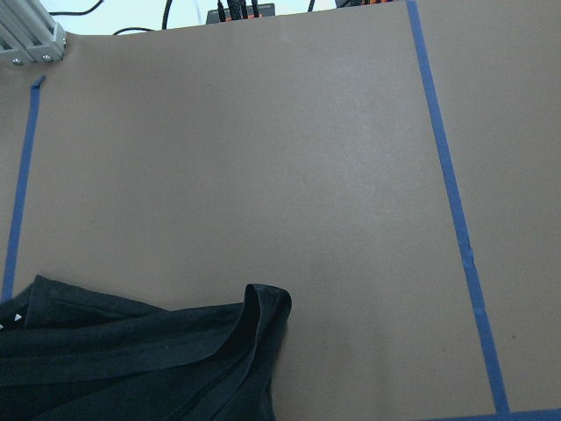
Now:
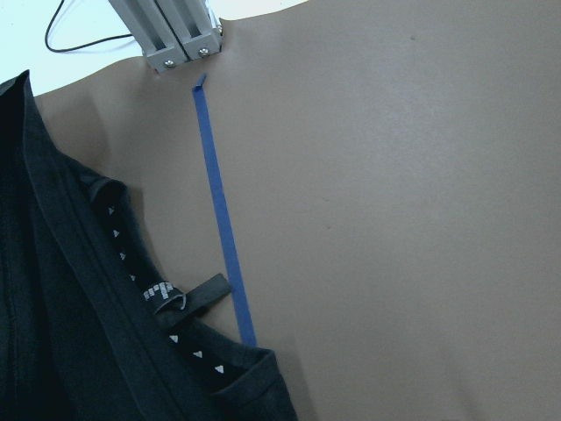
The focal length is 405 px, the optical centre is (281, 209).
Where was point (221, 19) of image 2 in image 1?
[68, 33]
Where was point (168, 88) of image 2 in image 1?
[14, 81]
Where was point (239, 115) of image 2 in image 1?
[61, 117]
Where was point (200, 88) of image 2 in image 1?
[37, 87]
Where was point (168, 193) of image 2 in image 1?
out of view
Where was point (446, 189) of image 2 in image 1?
[185, 211]
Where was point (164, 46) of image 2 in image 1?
[10, 47]
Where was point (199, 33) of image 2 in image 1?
[40, 43]
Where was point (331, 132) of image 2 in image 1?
[123, 147]
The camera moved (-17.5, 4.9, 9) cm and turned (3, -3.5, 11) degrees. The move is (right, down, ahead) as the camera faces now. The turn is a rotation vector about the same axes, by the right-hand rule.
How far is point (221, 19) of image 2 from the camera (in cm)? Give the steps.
Match in image 1: (68, 33)
Lens distortion: small
With the camera's turn undone = (68, 33) rotated by (-3, 3.5, -11) degrees = (76, 102)
Shift in x = 76 − 221 = -145 px
Pixels from centre = 76 − 281 = -205 px
Depth = (focal length × move right − pixels from centre × move ahead) ÷ shift = (405 × (-17.5) − (-205) × 9) ÷ (-145) = (-7087.5 − (-1845)) ÷ (-145) = -5242.5 ÷ (-145) = 36.2 cm
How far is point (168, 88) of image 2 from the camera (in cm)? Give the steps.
Match in image 1: (14, 81)
Lens distortion: small
With the camera's turn undone = (14, 81) rotated by (-3, 3.5, -11) degrees = (35, 156)
Shift in x = 35 − 168 = -133 px
Pixels from centre = 35 − 281 = -246 px
Depth = (focal length × move right − pixels from centre × move ahead) ÷ shift = (405 × (-17.5) − (-246) × 9) ÷ (-133) = (-7087.5 − (-2214)) ÷ (-133) = -4873.5 ÷ (-133) = 36.6 cm
